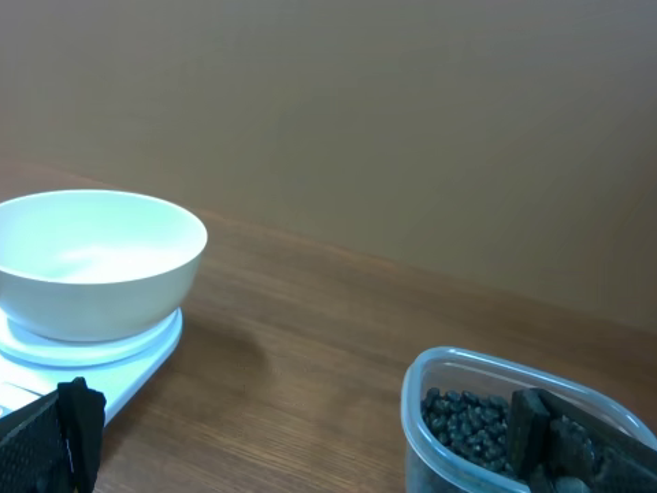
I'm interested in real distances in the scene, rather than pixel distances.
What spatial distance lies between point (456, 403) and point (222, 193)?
46.8 cm

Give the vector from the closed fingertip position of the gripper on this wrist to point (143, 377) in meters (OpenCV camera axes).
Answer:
(-0.133, 0.062, 0.227)

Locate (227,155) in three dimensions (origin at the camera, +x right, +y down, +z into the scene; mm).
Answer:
(-147, -132, 640)

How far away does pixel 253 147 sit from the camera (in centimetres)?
62.6

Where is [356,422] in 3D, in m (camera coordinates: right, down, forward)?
(0.022, 0.139, 0.351)

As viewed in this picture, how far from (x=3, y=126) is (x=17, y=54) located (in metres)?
0.128

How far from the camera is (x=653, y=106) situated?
0.505 m

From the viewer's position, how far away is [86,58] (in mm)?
631

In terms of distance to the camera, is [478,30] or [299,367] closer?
[299,367]

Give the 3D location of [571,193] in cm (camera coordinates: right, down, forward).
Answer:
(29.8, -6.5, 55.8)

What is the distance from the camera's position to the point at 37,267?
36.0cm

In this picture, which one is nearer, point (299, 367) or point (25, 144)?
point (299, 367)

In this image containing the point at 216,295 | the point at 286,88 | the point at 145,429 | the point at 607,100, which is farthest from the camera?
the point at 286,88

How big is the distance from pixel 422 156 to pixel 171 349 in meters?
0.390

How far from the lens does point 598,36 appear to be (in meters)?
0.492

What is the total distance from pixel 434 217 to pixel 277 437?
0.382 m

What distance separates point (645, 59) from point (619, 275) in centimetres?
25.8

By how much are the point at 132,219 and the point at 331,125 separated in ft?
0.972

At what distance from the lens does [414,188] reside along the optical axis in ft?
1.963

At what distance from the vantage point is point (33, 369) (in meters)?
0.297

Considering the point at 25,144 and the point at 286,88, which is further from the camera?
the point at 25,144

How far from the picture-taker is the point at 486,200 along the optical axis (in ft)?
1.915

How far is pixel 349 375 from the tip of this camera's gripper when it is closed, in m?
0.315

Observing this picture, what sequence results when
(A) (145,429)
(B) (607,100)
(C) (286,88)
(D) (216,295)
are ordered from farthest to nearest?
(C) (286,88) → (B) (607,100) → (D) (216,295) → (A) (145,429)

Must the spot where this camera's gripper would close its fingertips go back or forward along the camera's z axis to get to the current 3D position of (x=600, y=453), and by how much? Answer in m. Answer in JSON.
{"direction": "back", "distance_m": 0.021}

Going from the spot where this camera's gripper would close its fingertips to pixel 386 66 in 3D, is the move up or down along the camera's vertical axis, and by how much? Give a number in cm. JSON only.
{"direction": "up", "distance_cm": 25.6}

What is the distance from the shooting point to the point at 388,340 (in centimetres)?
46.1
